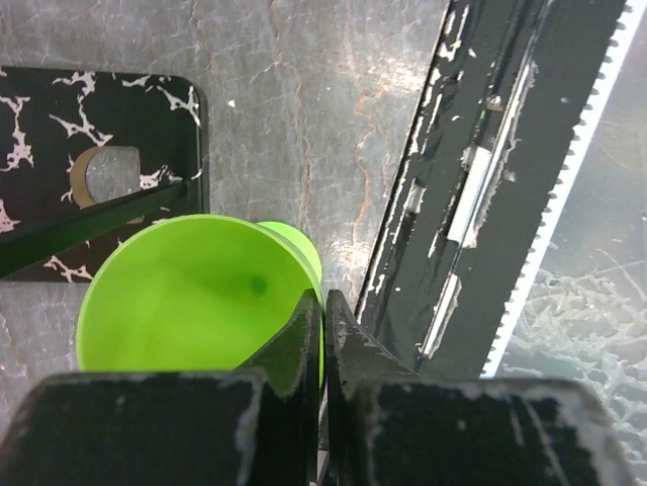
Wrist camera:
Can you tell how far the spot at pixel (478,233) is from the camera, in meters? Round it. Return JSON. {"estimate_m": 0.30}
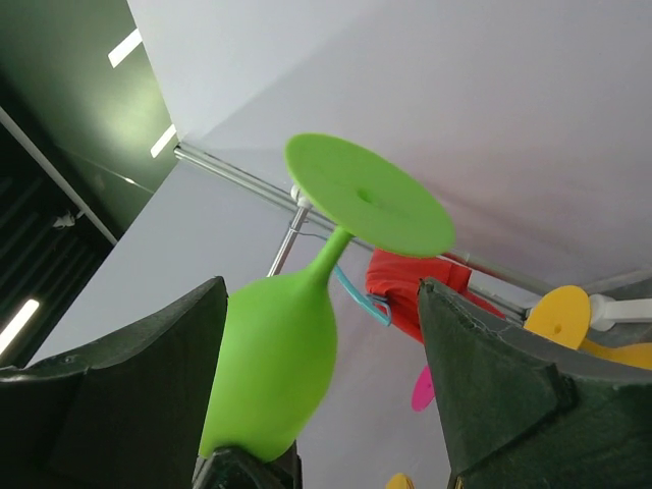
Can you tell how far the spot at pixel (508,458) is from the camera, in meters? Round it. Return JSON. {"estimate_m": 0.08}
